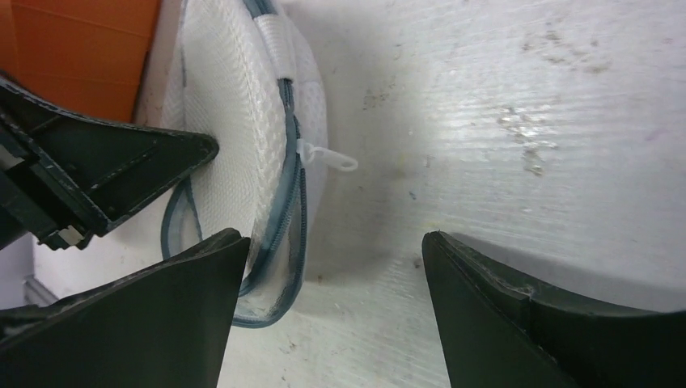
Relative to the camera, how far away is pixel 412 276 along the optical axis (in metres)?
0.164

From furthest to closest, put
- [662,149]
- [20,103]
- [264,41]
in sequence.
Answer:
[20,103] > [264,41] > [662,149]

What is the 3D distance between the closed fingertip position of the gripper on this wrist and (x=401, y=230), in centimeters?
3.6

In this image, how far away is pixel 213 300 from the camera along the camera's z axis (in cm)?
11.4

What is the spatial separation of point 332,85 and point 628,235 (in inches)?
5.61

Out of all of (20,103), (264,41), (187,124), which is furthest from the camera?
(187,124)

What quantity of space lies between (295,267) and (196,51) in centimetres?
16.9

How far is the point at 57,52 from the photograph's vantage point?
0.238 metres

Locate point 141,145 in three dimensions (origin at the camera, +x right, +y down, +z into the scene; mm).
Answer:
(-118, -28, 207)

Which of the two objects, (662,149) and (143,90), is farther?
(143,90)

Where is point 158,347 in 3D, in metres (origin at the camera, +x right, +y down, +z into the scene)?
(-0.042, 0.035, 0.080)

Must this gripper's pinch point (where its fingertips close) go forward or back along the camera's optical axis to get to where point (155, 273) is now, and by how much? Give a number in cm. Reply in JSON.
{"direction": "back", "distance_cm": 6.1}

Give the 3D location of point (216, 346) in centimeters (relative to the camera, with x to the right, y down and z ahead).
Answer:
(-4.1, 5.1, 11.6)

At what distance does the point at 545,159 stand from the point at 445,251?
5.2cm

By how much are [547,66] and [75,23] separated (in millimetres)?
290

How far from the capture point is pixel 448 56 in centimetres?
14.9

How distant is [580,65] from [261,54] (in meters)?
0.114

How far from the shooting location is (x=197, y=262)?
102 millimetres

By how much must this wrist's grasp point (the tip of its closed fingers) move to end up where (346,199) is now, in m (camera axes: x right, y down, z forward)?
(0.006, -0.015, 0.036)

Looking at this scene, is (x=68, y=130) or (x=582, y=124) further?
(x=68, y=130)

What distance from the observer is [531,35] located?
12.9cm

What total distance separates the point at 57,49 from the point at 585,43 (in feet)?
1.002

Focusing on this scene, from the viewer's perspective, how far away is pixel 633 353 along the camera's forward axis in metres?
0.049

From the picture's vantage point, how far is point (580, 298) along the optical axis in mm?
77

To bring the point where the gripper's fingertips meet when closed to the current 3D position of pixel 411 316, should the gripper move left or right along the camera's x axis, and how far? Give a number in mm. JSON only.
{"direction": "right", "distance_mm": 36}

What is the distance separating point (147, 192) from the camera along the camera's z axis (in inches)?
8.23

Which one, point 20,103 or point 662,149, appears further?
point 20,103
